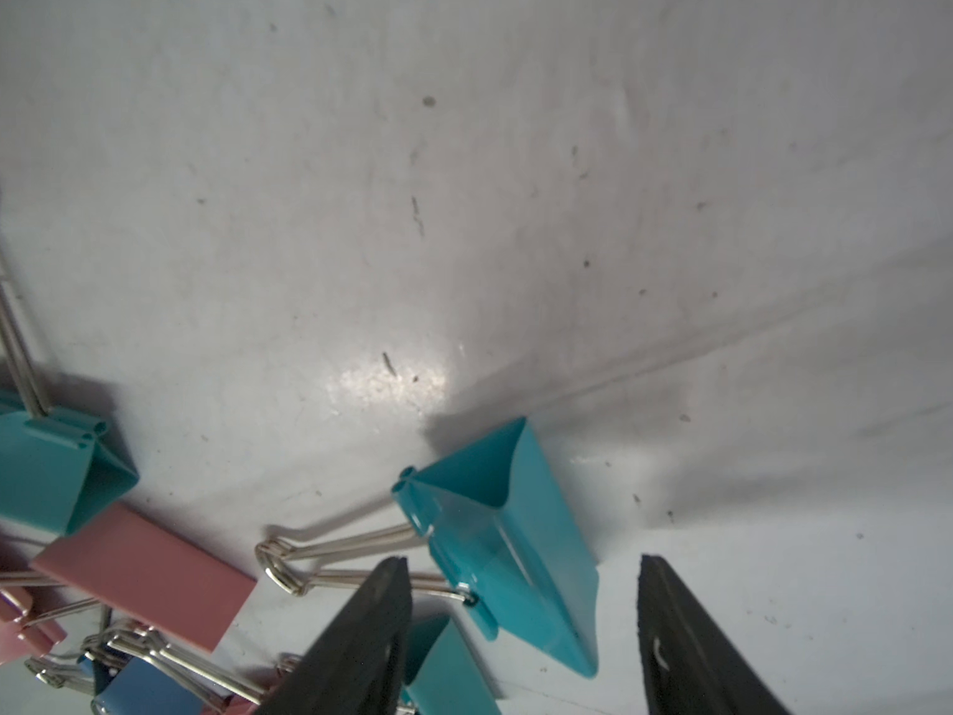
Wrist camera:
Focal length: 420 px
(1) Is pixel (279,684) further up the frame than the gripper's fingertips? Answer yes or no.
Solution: no
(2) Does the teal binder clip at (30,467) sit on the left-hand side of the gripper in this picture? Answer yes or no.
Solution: yes
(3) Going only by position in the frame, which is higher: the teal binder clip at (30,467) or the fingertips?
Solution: the teal binder clip at (30,467)
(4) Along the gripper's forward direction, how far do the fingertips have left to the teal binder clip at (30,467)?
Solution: 0.013 metres
